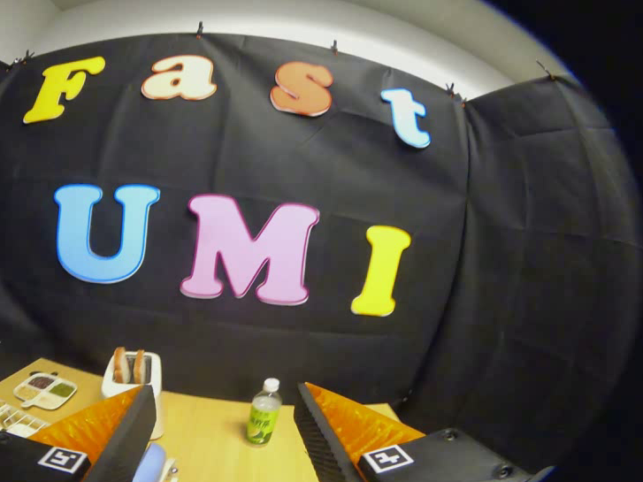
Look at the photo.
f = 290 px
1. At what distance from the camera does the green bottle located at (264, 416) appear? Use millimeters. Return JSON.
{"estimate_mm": 458}
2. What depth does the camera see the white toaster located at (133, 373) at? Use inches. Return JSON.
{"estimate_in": 17.6}
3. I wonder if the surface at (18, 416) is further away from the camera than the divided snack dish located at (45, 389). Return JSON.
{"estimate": false}
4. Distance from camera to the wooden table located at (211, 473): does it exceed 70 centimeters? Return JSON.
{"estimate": false}
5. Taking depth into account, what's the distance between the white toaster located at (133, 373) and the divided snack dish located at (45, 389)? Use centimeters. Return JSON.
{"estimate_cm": 29.3}
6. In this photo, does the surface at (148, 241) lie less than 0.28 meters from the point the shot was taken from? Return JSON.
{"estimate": false}
